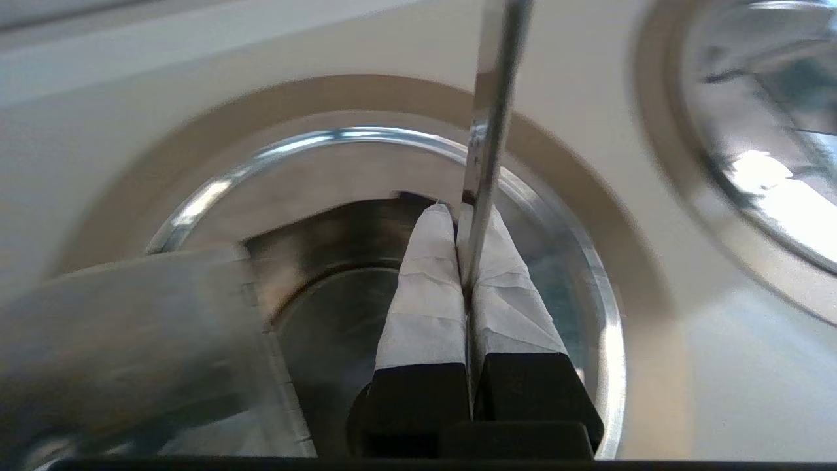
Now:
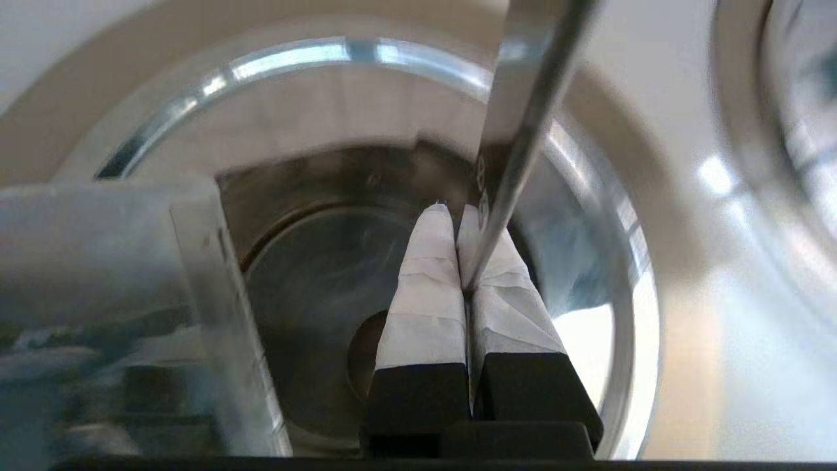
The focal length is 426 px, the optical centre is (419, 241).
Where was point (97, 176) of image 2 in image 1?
[149, 253]
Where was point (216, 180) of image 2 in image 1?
[245, 246]
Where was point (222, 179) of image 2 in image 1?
[249, 245]
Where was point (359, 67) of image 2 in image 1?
[350, 146]
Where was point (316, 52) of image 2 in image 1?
[315, 140]
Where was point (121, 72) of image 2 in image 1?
[168, 173]
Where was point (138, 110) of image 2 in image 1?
[182, 199]
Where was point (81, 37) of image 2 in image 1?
[138, 151]
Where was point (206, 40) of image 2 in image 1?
[230, 141]
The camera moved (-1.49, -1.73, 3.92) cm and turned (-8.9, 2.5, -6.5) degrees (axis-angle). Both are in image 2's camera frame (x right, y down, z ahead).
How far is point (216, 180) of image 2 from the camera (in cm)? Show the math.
Match in image 1: (245, 246)
Lens distortion: small
Without the rotation = (245, 246) rotated by (8.9, -2.5, 6.5) degrees = (225, 157)
Shift in y = 157 − 180 = -23 px
Pixels from centre = 157 − 241 = -84 px
Depth = (focal length × move down − pixels from centre × move ahead) / shift = (426 × (-1.73) − (-84) × 3.92) / (-23) = (-736.98 − (-329.28)) / (-23) = -407.7 / (-23) = 17.7 cm
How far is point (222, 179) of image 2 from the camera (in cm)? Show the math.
Match in image 1: (249, 245)
Lens distortion: small
Without the rotation = (249, 245) rotated by (8.9, -2.5, 6.5) degrees = (229, 157)
Shift in y = 157 − 179 = -22 px
Pixels from centre = 157 − 241 = -84 px
Depth = (focal length × move down − pixels from centre × move ahead) / shift = (426 × (-1.73) − (-84) × 3.92) / (-22) = (-736.98 − (-329.28)) / (-22) = -407.7 / (-22) = 18.5 cm
